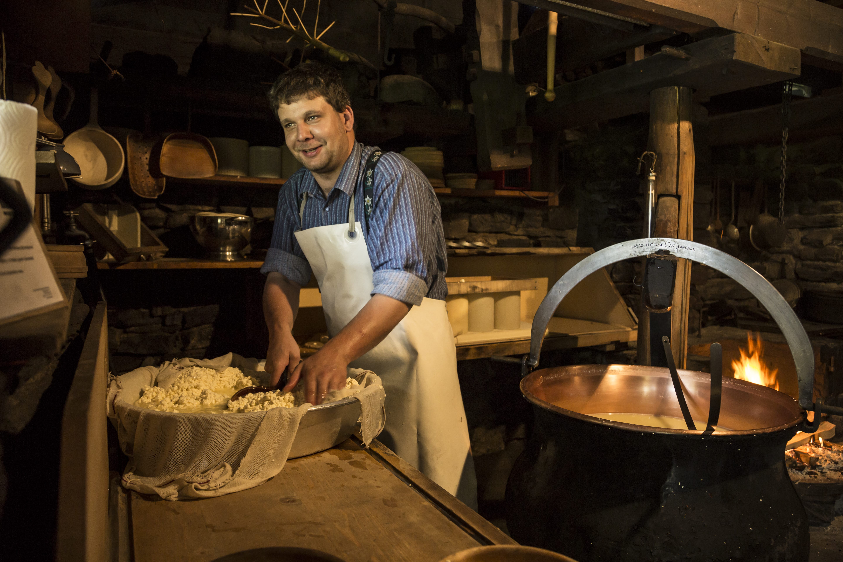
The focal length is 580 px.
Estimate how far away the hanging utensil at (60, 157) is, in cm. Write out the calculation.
Opposite edges: (39, 138), (78, 176)
Real size: about 13.8 cm
Size in the image = sqrt((78 - 39)^2 + (176 - 138)^2) = 54 px
Distance = focal length * real size / size in the image = 580 * 13.8 / 54 = 148.2 cm
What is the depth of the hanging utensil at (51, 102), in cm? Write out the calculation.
Opposite edges: (52, 66), (54, 138)
Real size: about 24.1 cm
Size in the image = sqrt((54 - 52)^2 + (138 - 66)^2) = 72 px
Distance = focal length * real size / size in the image = 580 * 24.1 / 72 = 194.1 cm
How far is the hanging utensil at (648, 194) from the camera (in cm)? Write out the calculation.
Opposite edges: (647, 150), (645, 236)
Real size: about 38.5 cm
Size in the image = sqrt((647 - 645)^2 + (236 - 150)^2) = 86 px
Distance = focal length * real size / size in the image = 580 * 38.5 / 86 = 259.7 cm
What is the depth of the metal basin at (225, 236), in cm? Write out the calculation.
Opposite edges: (190, 227), (252, 227)
Real size: about 35.9 cm
Size in the image = 252 - 190 = 62 px
Distance = focal length * real size / size in the image = 580 * 35.9 / 62 = 335.8 cm
